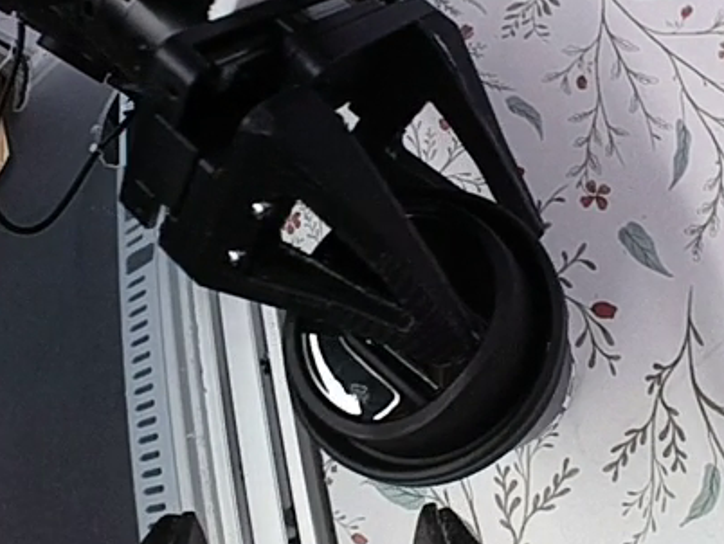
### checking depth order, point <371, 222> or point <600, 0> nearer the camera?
point <371, 222>

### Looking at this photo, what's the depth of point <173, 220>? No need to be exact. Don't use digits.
sixteen centimetres

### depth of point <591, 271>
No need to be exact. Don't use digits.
twenty-seven centimetres

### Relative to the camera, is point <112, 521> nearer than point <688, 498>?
no

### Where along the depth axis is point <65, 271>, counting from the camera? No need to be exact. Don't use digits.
forty-five centimetres

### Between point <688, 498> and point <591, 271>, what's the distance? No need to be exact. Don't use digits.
eleven centimetres

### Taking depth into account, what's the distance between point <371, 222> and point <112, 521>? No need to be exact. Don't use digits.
thirty-two centimetres

